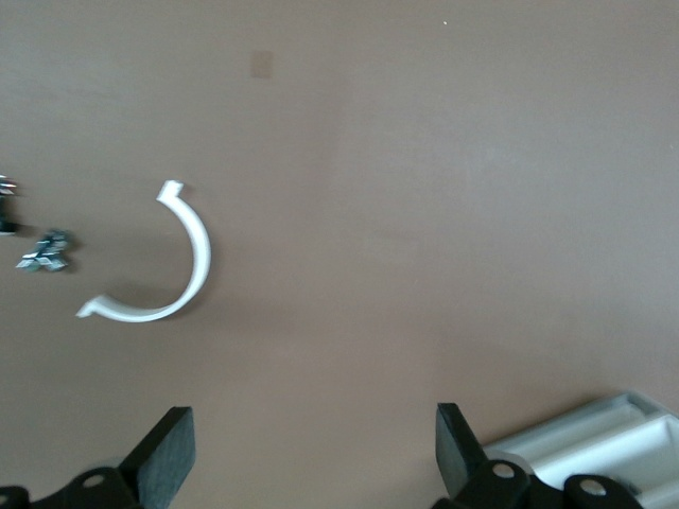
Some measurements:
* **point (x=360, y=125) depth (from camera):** 485 millimeters
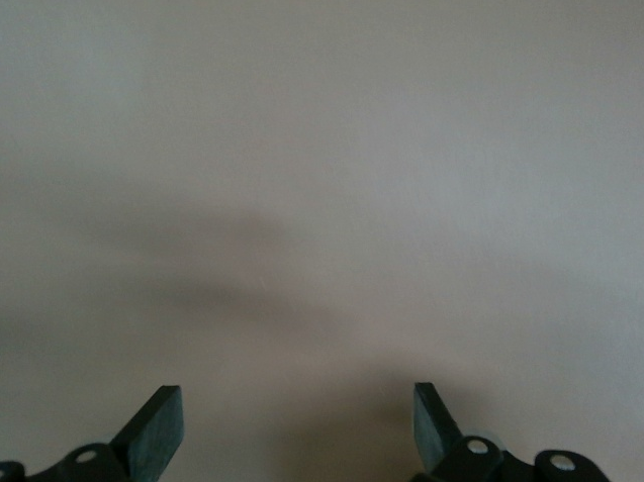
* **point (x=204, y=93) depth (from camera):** 304 millimeters
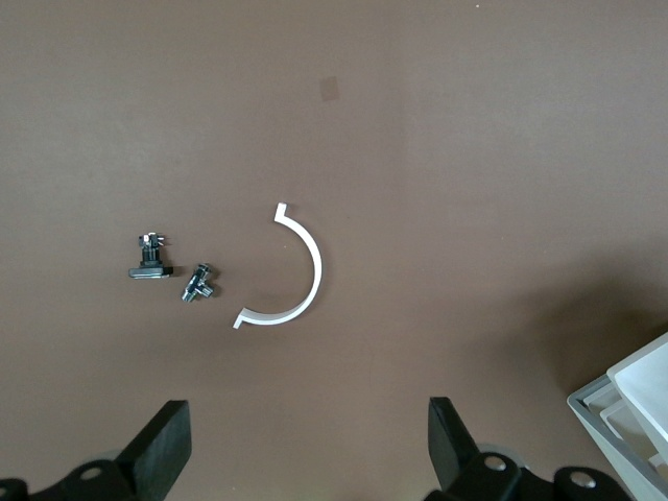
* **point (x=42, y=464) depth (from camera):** 665 millimeters
